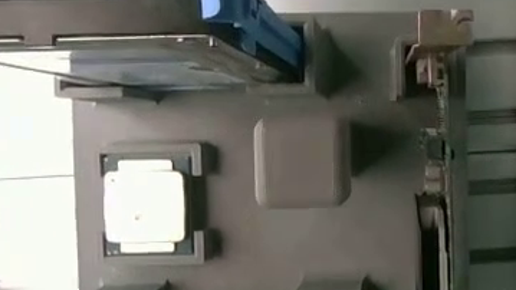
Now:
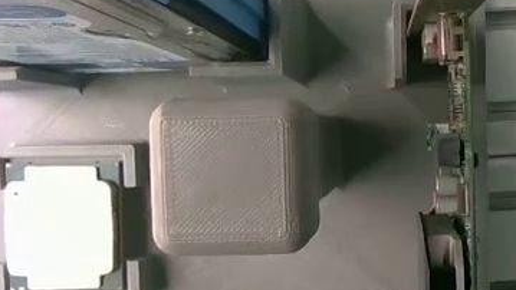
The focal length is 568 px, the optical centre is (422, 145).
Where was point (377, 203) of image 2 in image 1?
[383, 188]
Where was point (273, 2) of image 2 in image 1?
[308, 40]
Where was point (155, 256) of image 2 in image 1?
[214, 229]
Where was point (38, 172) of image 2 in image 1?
[128, 165]
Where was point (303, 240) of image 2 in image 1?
[344, 199]
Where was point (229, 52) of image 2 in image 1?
[275, 76]
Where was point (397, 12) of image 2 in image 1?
[398, 47]
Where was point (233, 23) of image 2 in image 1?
[284, 59]
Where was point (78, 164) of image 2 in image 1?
[158, 158]
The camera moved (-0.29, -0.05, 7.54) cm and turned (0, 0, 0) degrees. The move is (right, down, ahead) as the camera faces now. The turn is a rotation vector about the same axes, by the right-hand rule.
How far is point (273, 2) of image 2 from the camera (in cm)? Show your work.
Same point in image 1: (308, 40)
Lens distortion: small
Without the rotation = (308, 40) rotated by (0, 0, 0) degrees = (308, 40)
Shift in y = 40 - 2 = 38 px
Pixels from centre = 40 - 145 = -105 px
Depth = (focal length · move down - pixels from centre · move ahead) / shift = (568 · (-0.05) - (-105) · 7.54) / 38 = (-28.4 - (-791.7)) / 38 = 763.3 / 38 = 20.1 cm
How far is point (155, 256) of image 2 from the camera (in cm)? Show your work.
Same point in image 1: (214, 229)
Lens distortion: small
Without the rotation = (214, 229) rotated by (0, 0, 0) degrees = (214, 229)
Shift in x = 214 - 155 = 59 px
Pixels from centre = 214 - 422 = -208 px
Depth = (focal length · move right - pixels from centre · move ahead) / shift = (568 · (-0.29) - (-208) · 7.54) / 59 = (-164.72 - (-1568.32)) / 59 = 1403.6 / 59 = 23.8 cm
